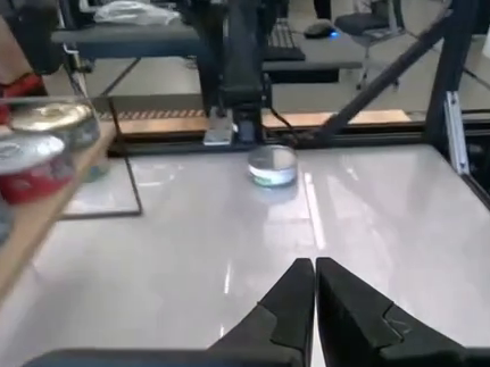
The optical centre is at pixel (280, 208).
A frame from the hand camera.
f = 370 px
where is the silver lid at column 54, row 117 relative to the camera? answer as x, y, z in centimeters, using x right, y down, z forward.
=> [-24.2, -9.8, 39.0]
